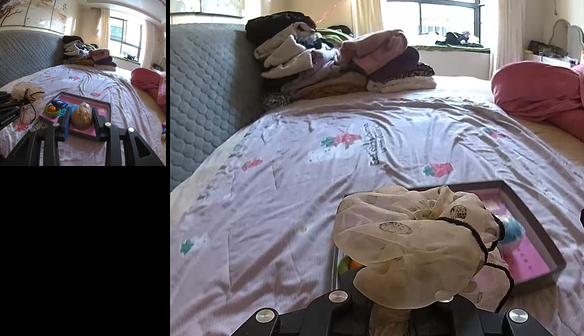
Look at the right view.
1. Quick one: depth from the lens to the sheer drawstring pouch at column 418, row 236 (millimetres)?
About 76 mm
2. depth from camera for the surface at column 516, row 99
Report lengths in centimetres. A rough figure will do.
About 81 cm
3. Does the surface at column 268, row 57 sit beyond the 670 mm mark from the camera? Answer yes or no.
Yes
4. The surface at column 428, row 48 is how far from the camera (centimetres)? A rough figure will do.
About 264 cm
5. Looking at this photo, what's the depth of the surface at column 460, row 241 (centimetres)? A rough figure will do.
About 8 cm
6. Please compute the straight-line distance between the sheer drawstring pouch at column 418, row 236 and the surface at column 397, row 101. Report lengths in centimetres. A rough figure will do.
About 93 cm
